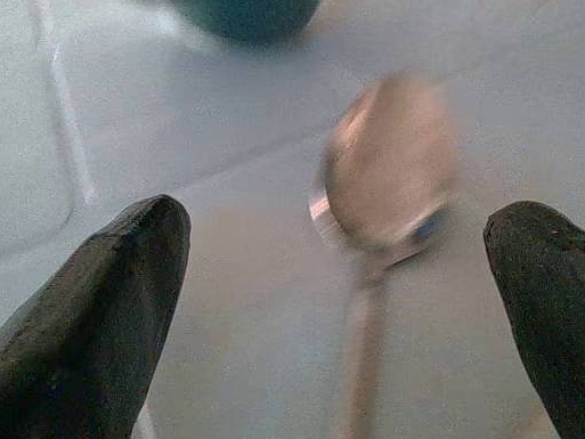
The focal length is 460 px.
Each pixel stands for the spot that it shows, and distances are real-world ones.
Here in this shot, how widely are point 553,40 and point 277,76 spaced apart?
14.7 centimetres

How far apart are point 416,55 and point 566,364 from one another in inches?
6.44

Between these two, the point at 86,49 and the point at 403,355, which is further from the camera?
the point at 86,49

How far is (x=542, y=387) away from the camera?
0.267 feet

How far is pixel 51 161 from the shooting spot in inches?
5.69

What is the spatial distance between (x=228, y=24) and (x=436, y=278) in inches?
5.30

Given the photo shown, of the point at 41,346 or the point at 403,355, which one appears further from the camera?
the point at 403,355

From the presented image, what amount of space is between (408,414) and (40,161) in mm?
127

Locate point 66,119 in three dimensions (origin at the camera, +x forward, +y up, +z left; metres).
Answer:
(0.160, 0.035, 0.078)

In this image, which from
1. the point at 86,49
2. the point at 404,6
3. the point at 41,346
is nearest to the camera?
the point at 41,346

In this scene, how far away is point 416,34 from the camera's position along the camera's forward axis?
219 mm

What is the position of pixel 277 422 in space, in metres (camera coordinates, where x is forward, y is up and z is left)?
(0.097, -0.041, 0.003)

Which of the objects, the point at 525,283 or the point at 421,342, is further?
the point at 421,342

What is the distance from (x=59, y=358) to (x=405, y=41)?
203mm

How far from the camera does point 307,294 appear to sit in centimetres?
11.7

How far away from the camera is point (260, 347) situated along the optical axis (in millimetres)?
107

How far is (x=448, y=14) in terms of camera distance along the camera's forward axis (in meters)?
0.24

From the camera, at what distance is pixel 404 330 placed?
0.11 m

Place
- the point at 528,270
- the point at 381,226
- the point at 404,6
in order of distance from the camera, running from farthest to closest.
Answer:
1. the point at 404,6
2. the point at 381,226
3. the point at 528,270

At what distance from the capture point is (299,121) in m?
0.17

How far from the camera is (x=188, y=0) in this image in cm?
18.3

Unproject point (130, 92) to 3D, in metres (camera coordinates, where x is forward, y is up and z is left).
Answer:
(0.172, 0.048, 0.061)
